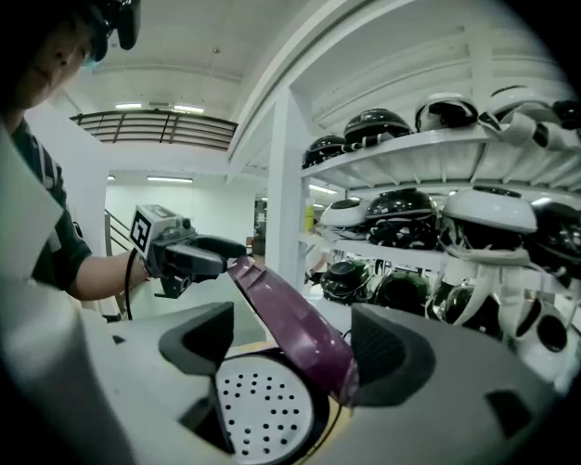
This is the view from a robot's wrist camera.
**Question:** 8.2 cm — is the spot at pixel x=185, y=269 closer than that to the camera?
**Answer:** no

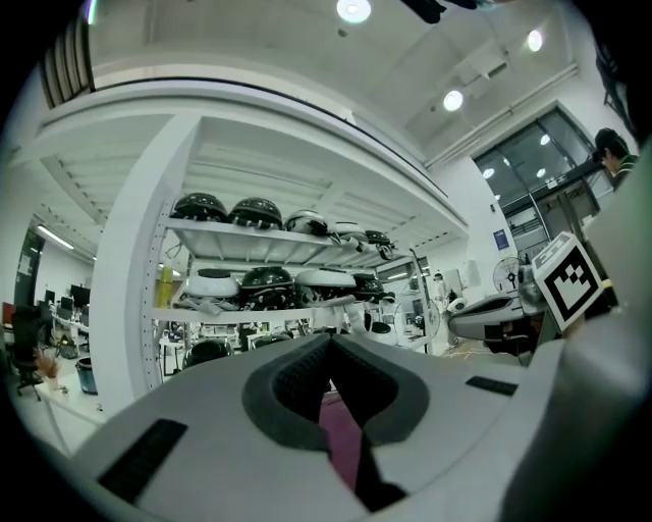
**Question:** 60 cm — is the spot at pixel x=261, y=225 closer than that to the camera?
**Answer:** no

